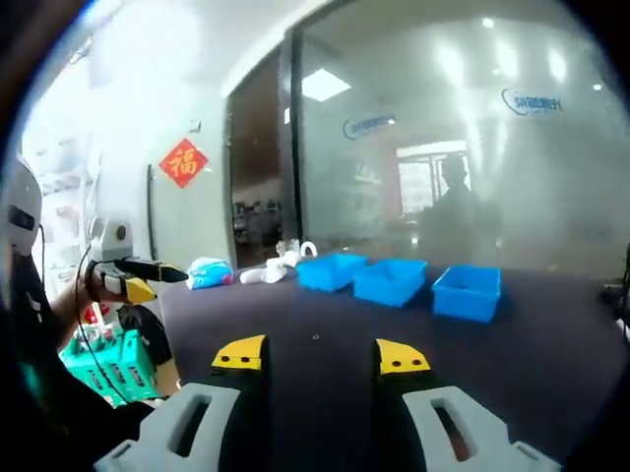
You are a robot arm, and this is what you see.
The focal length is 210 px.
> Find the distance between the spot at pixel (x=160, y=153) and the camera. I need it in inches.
46.4 in
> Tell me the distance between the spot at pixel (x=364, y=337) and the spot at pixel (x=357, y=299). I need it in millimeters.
141 mm
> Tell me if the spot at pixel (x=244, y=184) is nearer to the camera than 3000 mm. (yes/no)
yes
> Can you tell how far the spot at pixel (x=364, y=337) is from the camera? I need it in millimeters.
272 mm
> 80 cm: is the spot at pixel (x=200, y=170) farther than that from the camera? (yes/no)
yes
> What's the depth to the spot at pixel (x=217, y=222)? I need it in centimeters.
157.7 cm
